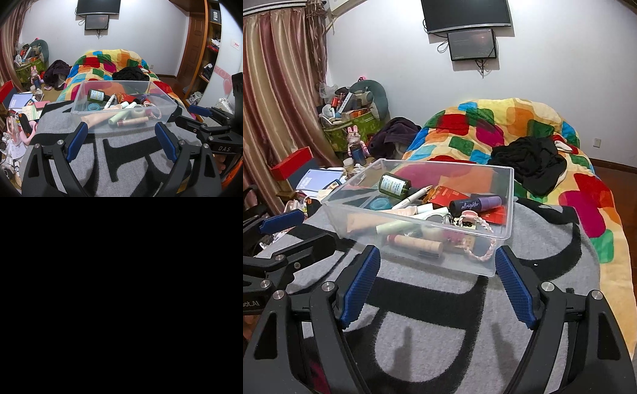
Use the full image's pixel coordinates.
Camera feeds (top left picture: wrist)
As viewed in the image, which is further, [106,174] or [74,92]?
[74,92]

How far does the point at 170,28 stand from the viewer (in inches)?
56.99

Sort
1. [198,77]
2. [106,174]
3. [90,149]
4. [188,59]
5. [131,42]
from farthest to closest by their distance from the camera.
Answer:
1. [188,59]
2. [131,42]
3. [198,77]
4. [90,149]
5. [106,174]

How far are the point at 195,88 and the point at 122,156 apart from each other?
1691 mm

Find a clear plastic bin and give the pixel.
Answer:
[161, 119]

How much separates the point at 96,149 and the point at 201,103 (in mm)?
1549

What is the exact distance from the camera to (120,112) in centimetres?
18.5

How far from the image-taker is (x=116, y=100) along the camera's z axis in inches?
12.36

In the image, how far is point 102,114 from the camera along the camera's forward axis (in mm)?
177

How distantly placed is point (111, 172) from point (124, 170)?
0.084 feet

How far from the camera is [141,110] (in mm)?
195

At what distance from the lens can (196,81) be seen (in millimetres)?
1139

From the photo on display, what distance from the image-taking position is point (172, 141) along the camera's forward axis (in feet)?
0.216

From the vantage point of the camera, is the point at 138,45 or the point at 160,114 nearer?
the point at 160,114

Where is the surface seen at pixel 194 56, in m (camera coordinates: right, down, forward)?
(1.661, -0.955, 1.498)

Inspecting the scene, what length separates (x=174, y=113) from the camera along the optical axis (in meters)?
0.301

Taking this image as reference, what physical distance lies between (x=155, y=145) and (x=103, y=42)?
173.4 centimetres

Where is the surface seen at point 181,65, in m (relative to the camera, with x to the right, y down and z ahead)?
(1.563, -0.842, 1.987)
